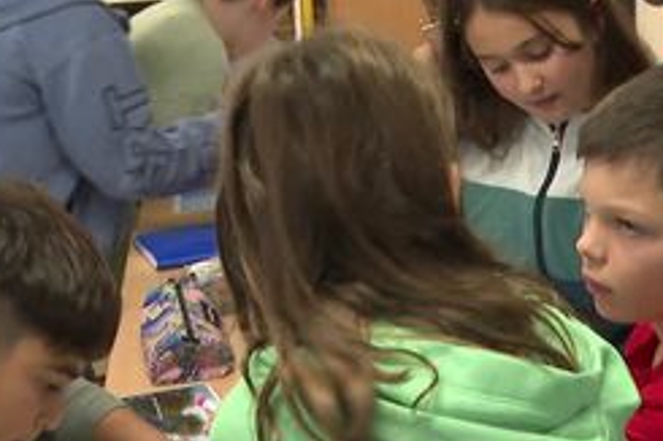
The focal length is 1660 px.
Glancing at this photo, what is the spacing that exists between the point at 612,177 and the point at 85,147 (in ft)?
3.72

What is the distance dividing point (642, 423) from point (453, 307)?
415mm

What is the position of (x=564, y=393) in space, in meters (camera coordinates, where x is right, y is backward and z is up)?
(0.16, -1.14, -0.12)

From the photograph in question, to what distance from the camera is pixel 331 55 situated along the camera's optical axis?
124 cm

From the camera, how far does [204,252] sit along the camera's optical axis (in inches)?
104

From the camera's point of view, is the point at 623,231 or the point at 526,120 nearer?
the point at 623,231

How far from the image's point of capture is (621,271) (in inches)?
64.7

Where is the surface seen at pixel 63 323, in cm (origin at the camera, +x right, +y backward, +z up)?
(-28, -176, -11)

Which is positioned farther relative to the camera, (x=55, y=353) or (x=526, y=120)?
(x=526, y=120)

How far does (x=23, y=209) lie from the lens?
1.81 metres

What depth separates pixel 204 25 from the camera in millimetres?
2866

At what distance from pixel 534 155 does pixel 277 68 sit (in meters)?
1.08

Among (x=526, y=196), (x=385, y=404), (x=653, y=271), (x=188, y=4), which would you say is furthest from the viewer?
(x=188, y=4)

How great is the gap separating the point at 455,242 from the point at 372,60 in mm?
150

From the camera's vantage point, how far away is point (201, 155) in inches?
104

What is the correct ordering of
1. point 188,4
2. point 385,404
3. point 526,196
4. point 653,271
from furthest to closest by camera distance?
point 188,4 > point 526,196 > point 653,271 > point 385,404

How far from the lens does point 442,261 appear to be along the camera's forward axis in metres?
1.23

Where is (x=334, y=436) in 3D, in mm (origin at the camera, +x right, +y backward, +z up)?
(2, -1110, -143)

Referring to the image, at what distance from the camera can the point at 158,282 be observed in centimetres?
254

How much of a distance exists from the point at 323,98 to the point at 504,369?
248mm

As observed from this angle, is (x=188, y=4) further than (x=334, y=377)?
Yes

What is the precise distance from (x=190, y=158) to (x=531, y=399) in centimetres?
156

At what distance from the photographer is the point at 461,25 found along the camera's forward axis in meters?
2.25
